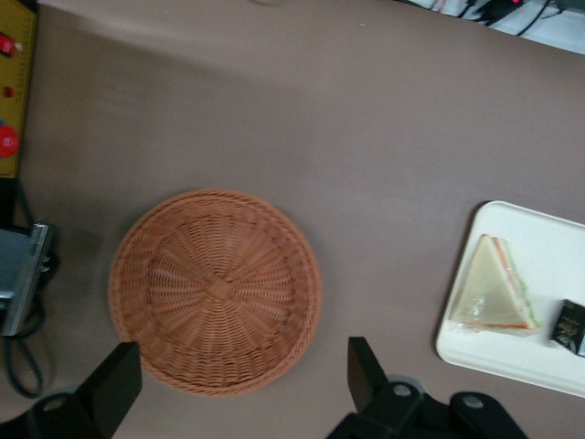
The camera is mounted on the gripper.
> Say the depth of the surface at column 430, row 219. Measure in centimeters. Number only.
55.0
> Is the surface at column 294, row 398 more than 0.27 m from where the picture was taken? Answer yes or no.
Yes.
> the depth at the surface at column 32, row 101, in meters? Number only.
0.512
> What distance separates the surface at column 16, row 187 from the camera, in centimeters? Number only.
51.7
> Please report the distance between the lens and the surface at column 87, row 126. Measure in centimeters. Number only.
52.1
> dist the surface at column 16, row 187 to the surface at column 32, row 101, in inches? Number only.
5.0
